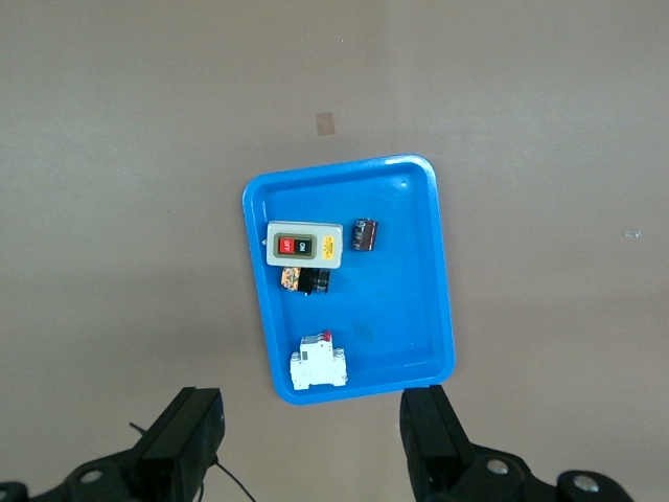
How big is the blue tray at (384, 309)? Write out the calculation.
Physical size ≈ 32.7 cm
Edges: (335, 165), (368, 395)
Apparent size = √((368 - 335)² + (395 - 165)²) = 232 px
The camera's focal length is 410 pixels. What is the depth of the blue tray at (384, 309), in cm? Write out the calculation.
Distance from the camera = focal length × physical size / apparent size = 410 × 32.7 / 232 = 57.8 cm
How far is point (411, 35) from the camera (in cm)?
54.1
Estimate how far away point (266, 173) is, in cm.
56.3
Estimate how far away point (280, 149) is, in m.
0.56
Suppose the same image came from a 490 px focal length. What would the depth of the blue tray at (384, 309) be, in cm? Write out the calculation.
Distance from the camera = focal length × physical size / apparent size = 490 × 32.7 / 232 = 69.1 cm
